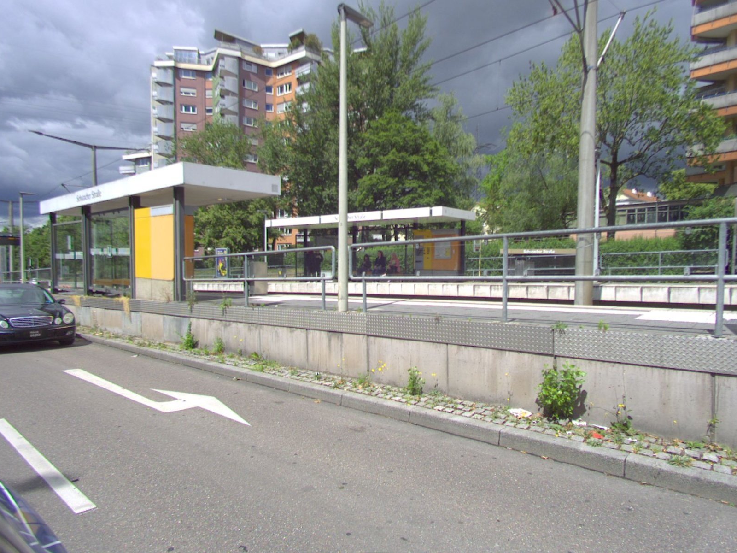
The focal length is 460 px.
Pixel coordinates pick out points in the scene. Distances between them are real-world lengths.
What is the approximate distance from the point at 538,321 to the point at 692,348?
1.42m

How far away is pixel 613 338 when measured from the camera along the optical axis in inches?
152

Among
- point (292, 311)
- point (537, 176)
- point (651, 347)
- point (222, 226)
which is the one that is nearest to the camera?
point (651, 347)

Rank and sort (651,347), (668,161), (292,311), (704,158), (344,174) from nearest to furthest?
(651,347), (344,174), (292,311), (668,161), (704,158)

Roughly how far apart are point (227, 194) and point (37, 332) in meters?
5.22

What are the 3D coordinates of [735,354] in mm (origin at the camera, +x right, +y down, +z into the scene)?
(2715, 562, 3346)

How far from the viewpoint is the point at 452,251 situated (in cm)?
1759

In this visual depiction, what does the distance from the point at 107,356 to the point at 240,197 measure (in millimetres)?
4325

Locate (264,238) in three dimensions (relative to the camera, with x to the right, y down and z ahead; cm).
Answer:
(-995, -350, 4425)

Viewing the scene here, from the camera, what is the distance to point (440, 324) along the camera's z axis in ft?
16.6

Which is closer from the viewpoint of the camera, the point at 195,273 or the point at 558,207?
the point at 195,273

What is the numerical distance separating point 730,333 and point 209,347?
768cm

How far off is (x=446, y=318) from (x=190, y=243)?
22.2ft

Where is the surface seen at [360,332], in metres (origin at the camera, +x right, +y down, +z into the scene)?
(-0.10, 0.69, 5.84)

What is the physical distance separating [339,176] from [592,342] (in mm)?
3714

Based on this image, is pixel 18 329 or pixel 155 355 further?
pixel 18 329

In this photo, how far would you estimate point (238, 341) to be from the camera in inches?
307

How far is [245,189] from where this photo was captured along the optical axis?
9.92m

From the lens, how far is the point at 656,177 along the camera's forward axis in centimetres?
2763

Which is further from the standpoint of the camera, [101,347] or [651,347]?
[101,347]

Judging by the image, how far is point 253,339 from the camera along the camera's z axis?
7.53 metres

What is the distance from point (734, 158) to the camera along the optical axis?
28326mm

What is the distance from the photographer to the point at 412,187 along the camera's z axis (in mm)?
37826
